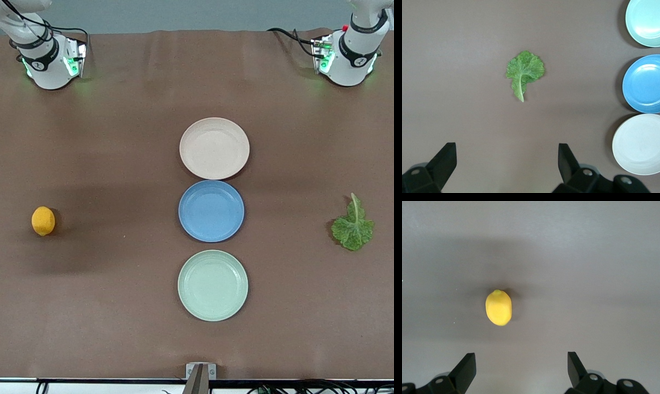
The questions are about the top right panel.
Tell me the sideways offset of the green lettuce seen at [525, 70] relative to the end effector. Roughly is fine. Write numbers in words.
Three centimetres right
Where is the green lettuce seen at [525, 70] vertically relative to where my hand is pointing, in the wrist camera image? Roughly is fine. Write numbers in words.
Eight centimetres up
What is the forward (approach-axis) distance from the jaw tips to the green lettuce seen at [525, 70]? Roughly is fine. Write numbers in words.
Forty-four centimetres
